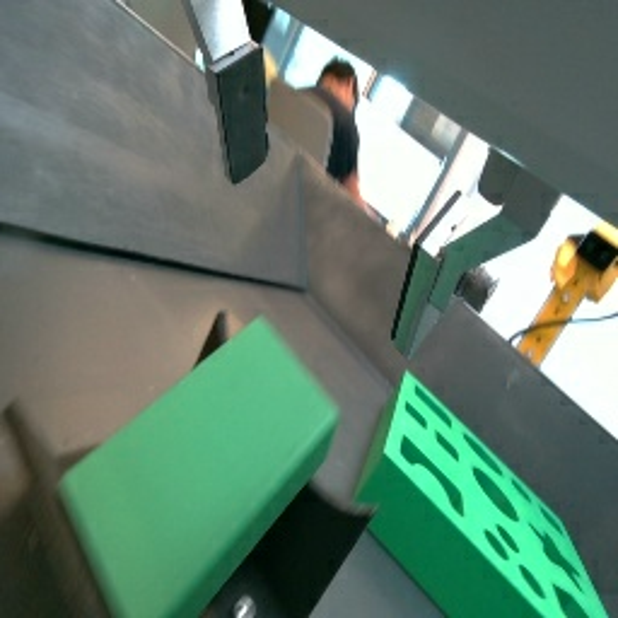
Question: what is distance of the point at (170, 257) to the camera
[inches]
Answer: Approx. 16.1 inches.

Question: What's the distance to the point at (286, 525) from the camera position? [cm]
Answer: Approx. 19.5 centimetres.

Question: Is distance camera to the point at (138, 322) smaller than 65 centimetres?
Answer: Yes.

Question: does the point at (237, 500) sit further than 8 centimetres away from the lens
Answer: Yes.

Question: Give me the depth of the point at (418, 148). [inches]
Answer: Approx. 99.9 inches.

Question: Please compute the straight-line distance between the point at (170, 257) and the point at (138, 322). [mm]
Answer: Approx. 112 millimetres.

